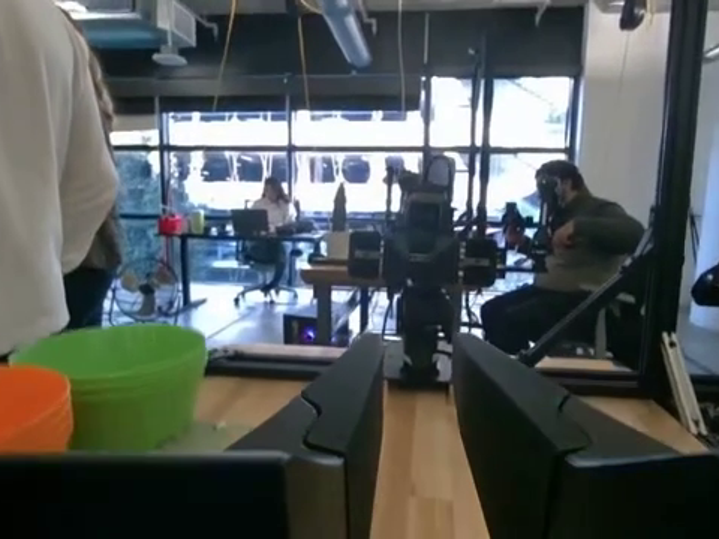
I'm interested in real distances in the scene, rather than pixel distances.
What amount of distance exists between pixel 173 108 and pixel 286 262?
6.589ft

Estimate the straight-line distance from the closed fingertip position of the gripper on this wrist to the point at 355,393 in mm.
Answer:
37

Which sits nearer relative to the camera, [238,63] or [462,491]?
[462,491]

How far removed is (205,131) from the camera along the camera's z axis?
503.9cm

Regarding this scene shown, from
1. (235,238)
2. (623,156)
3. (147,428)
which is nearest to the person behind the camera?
(147,428)

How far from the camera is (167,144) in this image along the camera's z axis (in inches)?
198.62

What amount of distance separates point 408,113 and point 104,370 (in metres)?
4.757

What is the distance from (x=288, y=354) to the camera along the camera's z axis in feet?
2.999

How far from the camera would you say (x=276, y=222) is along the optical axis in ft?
16.020

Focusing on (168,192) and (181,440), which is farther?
(168,192)

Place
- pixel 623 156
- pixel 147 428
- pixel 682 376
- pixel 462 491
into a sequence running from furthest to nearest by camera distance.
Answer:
pixel 623 156 > pixel 682 376 > pixel 462 491 > pixel 147 428

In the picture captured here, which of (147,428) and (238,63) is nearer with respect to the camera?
(147,428)

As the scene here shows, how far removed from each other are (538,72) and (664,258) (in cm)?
442.9

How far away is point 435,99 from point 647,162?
1.984m

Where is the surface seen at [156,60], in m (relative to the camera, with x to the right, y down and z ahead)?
(-2.047, -2.110, 4.961)

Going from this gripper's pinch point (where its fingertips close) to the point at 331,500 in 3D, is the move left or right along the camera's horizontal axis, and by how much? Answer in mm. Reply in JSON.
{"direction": "left", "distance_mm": 17}

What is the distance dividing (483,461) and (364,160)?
16.056ft

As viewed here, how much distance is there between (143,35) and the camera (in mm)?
4679

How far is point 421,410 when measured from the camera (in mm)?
691

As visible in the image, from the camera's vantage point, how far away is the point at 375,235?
0.638 metres

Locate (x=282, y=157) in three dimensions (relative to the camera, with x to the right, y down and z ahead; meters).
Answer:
(-0.777, -1.127, 4.950)

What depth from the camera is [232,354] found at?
880 millimetres

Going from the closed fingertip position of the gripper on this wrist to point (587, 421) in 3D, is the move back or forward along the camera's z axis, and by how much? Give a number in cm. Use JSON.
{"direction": "back", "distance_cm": 4.4}

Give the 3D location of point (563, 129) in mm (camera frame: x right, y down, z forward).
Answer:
(1910, -1307, 4459)

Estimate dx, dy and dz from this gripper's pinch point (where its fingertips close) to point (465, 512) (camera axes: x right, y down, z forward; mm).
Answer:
(88, 215, 352)

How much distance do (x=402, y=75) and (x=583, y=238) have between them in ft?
10.346

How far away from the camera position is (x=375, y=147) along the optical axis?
4.834m
